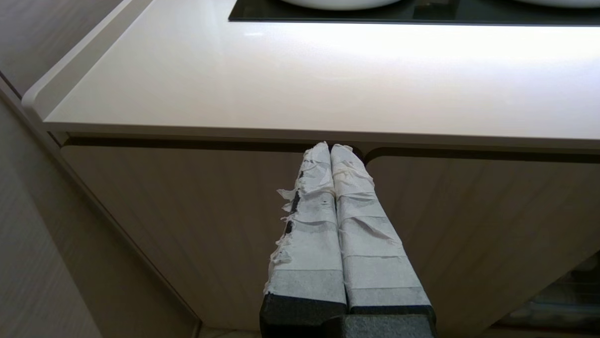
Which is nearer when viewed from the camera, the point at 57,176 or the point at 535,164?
the point at 535,164

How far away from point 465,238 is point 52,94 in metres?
0.633

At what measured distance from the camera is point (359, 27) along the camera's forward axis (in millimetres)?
502

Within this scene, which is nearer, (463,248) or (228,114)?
(228,114)

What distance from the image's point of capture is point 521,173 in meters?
0.402

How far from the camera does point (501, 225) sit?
0.495 meters

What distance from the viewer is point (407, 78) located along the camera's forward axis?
15.98 inches

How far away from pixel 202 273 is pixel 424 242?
0.486 meters

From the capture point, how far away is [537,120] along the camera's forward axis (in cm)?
35.5

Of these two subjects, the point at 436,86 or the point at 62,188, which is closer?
the point at 436,86

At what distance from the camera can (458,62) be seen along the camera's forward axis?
42.7 centimetres

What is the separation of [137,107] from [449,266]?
1.942 feet

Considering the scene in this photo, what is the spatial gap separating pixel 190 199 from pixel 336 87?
0.924 feet

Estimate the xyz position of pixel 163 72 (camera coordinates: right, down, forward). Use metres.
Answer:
(-0.185, -0.131, 0.446)

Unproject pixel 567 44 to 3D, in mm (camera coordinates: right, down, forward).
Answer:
(377, -175, 454)

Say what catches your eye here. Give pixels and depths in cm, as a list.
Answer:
- closed cabinet doors (182, 216): 55.3 cm

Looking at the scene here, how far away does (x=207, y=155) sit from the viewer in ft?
1.365

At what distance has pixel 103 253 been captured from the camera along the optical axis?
62.8 centimetres
